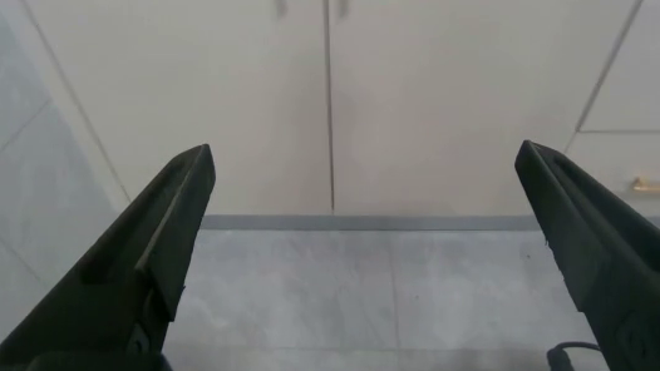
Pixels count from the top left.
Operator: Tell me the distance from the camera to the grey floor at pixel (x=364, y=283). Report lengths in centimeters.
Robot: Roughly 85.1 centimeters from the viewpoint.
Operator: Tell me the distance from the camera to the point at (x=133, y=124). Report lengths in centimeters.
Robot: Roughly 70.0 centimeters from the viewpoint.
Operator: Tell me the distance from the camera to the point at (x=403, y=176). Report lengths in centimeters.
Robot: Roughly 75.6 centimeters from the viewpoint.
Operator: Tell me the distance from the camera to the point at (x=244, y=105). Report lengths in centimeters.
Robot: Roughly 66.1 centimeters from the viewpoint.
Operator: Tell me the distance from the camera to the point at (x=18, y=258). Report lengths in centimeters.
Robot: Roughly 60.3 centimeters from the viewpoint.
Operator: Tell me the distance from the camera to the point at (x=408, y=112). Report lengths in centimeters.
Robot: Roughly 65.7 centimeters from the viewpoint.
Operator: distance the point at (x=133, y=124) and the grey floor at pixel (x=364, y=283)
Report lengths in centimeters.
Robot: Straight line: 53.3 centimeters.
